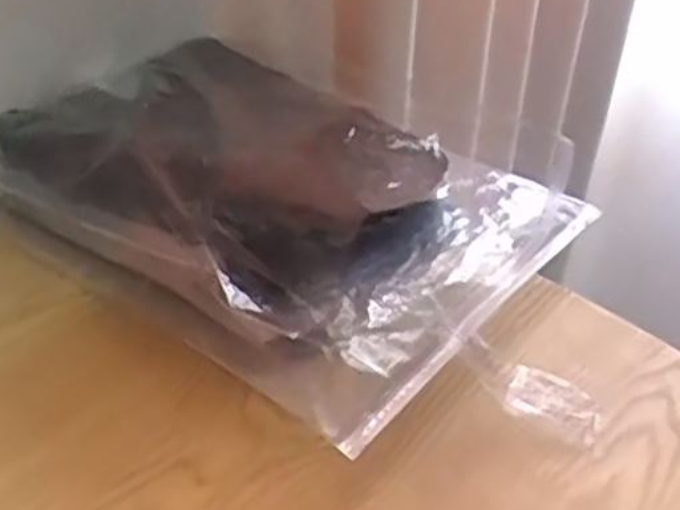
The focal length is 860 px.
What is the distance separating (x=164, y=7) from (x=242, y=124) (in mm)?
214

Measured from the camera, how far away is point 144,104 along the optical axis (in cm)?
59.0

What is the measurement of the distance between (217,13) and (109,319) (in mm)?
335

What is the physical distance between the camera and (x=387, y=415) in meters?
0.474

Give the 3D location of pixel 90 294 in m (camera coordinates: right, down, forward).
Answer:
(-0.157, 0.025, 0.548)

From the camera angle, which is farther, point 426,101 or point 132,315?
point 426,101

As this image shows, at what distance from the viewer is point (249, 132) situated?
57.5 cm

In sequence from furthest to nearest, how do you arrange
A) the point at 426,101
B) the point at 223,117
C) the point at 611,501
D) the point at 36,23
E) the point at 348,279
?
the point at 426,101
the point at 36,23
the point at 223,117
the point at 348,279
the point at 611,501

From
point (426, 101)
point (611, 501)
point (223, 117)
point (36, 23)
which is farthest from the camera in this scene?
point (426, 101)

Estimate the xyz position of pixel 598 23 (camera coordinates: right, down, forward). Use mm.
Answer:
(317, -284, 1036)

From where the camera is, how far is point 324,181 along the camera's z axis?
52.1 cm

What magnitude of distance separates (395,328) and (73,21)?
0.393 m

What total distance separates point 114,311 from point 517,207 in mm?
288

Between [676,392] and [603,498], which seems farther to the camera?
[676,392]

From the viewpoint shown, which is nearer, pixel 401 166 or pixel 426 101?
pixel 401 166

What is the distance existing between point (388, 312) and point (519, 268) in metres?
0.104

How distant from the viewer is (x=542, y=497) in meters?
0.487

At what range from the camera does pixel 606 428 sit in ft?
1.696

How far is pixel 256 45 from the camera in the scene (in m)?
0.776

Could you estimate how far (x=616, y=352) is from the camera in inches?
22.67

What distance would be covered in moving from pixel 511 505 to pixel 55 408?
277 millimetres

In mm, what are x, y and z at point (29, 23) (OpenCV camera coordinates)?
(-244, -183, 686)

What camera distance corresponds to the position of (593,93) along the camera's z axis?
1.104 m
